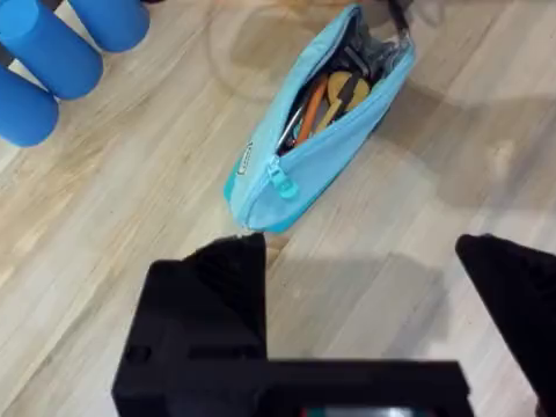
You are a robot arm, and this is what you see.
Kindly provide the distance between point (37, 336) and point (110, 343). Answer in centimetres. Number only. 8.2
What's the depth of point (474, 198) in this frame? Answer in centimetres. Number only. 43.0
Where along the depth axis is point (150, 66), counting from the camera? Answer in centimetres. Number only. 49.3
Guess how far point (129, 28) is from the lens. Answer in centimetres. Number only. 47.9
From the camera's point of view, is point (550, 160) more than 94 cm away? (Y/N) N
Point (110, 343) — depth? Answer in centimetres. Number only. 43.2
